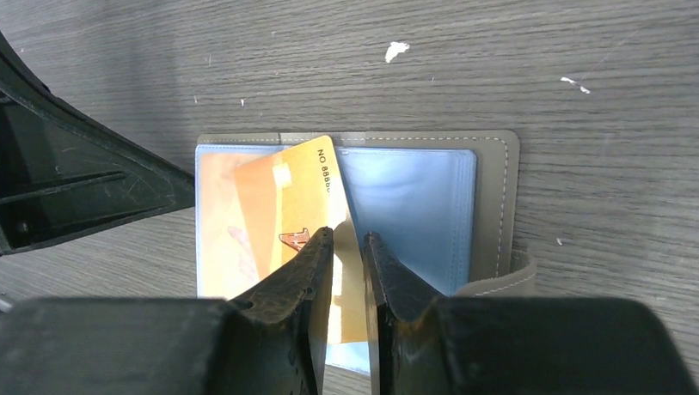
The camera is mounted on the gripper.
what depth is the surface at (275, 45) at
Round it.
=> 17 cm from the camera.
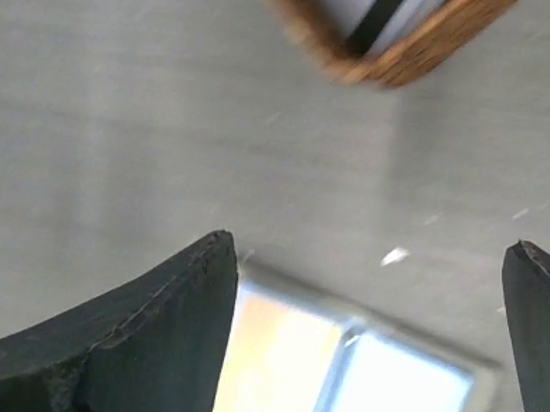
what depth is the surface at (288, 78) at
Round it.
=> 32 cm from the camera.
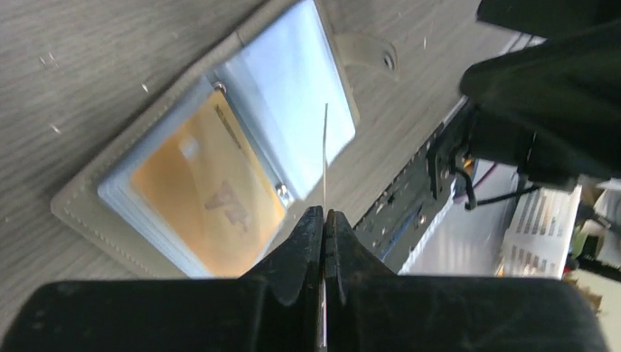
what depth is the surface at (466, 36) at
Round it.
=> 40 cm from the camera.
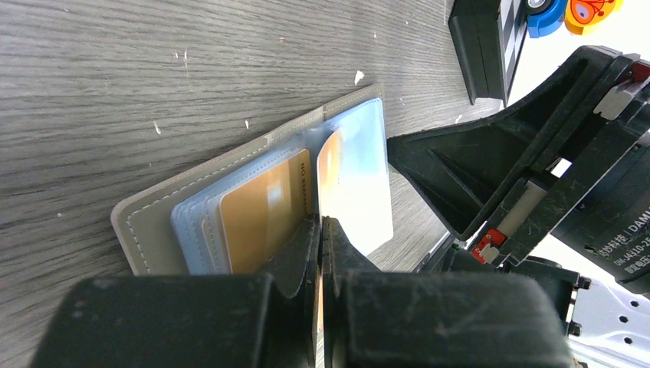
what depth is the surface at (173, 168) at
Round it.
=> 10 cm from the camera.
